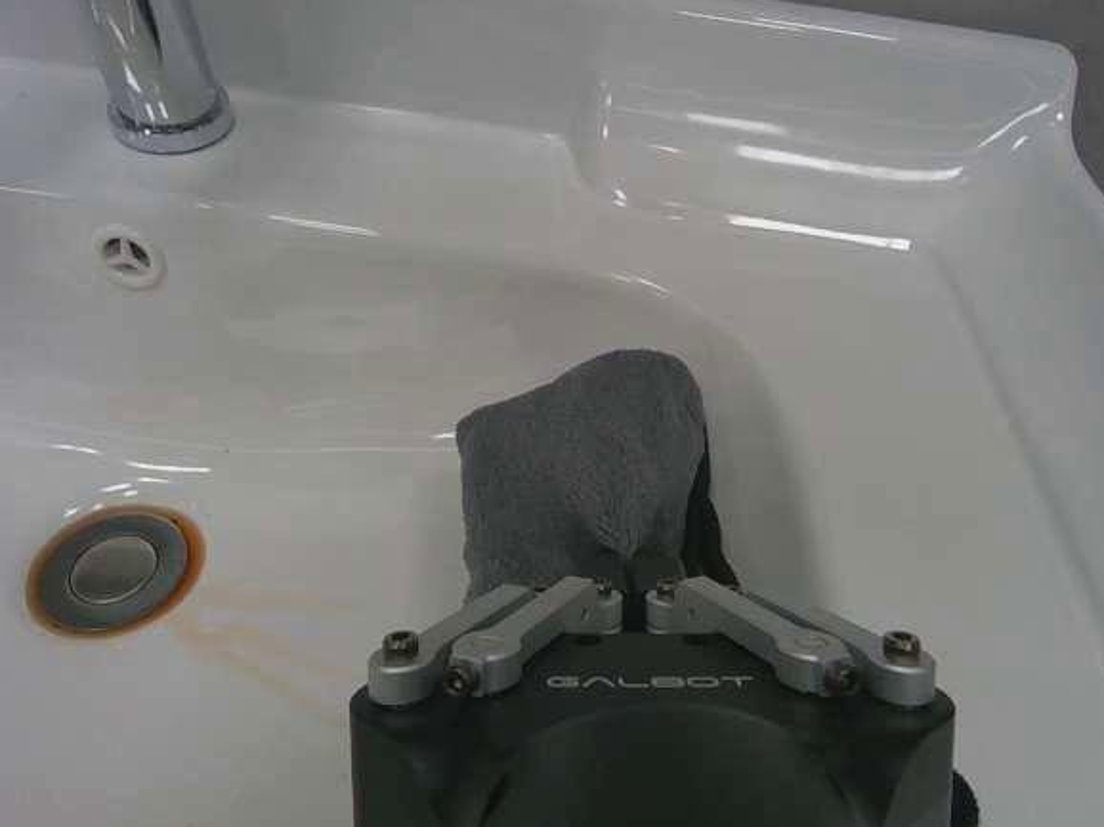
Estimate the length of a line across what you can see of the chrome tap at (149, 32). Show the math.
True span ≈ 4.1 cm
Opposite edges: (97, 51), (194, 16)
Span in pixels = √((194 − 97)² + (51 − 16)²) = 103 px
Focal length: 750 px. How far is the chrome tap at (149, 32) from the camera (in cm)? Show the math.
Depth = focal length × true span / span in pixels = 750 × 4.1 / 103 = 29.9 cm
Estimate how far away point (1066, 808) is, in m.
0.18
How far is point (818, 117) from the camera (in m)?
0.34
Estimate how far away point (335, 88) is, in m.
0.35
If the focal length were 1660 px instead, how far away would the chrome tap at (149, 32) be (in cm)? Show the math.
Depth = focal length × true span / span in pixels = 1660 × 4.1 / 103 = 66.1 cm
